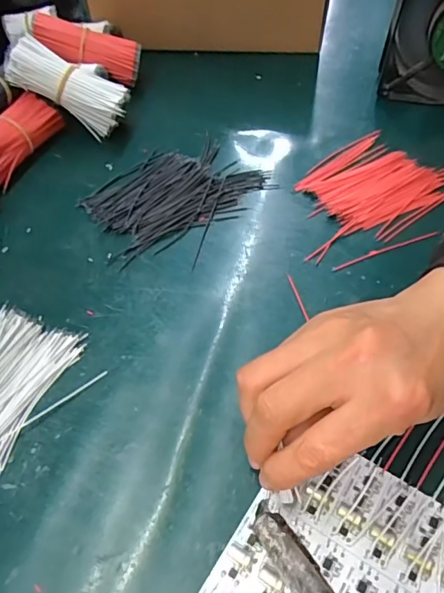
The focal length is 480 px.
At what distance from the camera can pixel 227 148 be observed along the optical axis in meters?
0.40

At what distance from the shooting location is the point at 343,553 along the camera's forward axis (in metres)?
0.23

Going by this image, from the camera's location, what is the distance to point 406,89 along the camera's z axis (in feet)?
1.41

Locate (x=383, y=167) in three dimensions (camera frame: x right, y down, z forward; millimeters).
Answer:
(125, -99, 381)

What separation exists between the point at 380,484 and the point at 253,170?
0.807ft

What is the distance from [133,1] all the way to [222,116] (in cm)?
13.2

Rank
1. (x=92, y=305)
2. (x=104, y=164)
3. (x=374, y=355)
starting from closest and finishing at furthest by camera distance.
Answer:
(x=374, y=355), (x=92, y=305), (x=104, y=164)

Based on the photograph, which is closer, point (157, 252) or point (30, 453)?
point (30, 453)

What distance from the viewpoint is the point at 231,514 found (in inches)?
9.49

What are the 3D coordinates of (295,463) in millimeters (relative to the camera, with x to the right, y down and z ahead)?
(33, 74, 209)

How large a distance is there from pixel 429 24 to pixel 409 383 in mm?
330

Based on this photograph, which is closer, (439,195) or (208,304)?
(208,304)

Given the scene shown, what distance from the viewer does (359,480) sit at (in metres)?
0.25

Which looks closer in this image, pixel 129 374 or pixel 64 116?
pixel 129 374

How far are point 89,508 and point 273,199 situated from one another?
248 mm

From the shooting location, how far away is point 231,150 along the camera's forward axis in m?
0.40

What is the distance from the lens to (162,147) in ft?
1.32

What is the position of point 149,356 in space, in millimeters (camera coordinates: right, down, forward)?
(-45, 37, 295)

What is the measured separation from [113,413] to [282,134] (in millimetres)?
270

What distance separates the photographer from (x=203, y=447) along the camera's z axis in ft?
0.86

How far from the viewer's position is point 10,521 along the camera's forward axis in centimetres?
23.9

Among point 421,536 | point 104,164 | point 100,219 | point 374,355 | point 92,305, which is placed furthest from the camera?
point 104,164

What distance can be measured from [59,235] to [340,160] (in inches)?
8.77
